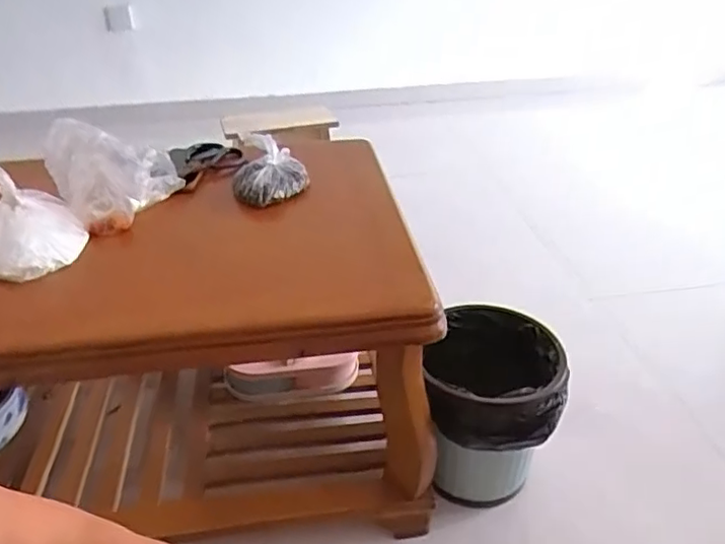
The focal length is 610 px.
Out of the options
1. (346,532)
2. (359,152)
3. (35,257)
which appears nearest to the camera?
(35,257)

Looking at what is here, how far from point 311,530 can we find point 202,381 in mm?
324

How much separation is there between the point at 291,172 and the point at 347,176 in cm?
10.9

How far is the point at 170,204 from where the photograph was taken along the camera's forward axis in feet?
2.971

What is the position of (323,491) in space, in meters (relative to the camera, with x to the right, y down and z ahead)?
(-0.059, 0.337, 0.942)

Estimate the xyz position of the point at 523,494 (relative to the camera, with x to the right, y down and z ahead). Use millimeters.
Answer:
(267, 369, 1021)

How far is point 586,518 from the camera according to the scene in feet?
3.250

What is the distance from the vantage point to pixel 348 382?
1.085m

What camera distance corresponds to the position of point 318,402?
1068mm

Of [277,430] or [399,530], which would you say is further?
[277,430]

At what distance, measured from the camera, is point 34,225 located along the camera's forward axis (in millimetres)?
797

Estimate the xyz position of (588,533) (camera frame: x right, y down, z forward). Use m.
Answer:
(0.353, 0.408, 0.962)

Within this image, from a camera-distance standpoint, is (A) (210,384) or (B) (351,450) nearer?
(B) (351,450)

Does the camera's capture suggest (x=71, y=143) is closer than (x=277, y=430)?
Yes

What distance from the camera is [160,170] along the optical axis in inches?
35.84

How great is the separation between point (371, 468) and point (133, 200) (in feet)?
1.770

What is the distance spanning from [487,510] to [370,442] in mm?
212

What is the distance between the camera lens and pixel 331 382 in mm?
1077

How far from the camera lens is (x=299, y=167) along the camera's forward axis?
3.194 feet

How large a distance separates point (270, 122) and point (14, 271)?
3.891 feet

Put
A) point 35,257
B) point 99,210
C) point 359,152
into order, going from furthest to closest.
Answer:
1. point 359,152
2. point 99,210
3. point 35,257

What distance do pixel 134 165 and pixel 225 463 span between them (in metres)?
0.494

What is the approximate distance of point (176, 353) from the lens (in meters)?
0.679
